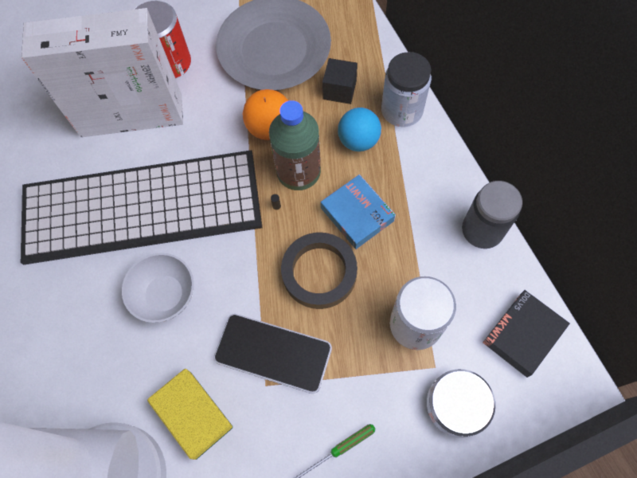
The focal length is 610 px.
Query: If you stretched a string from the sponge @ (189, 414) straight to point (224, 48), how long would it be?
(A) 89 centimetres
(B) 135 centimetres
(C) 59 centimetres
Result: (C)
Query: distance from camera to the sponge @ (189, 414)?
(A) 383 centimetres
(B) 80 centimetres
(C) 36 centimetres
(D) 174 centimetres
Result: (B)
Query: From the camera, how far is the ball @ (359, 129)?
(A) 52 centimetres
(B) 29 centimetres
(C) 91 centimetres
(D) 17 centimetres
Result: (C)
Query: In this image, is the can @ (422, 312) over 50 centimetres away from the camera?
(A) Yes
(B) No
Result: (A)
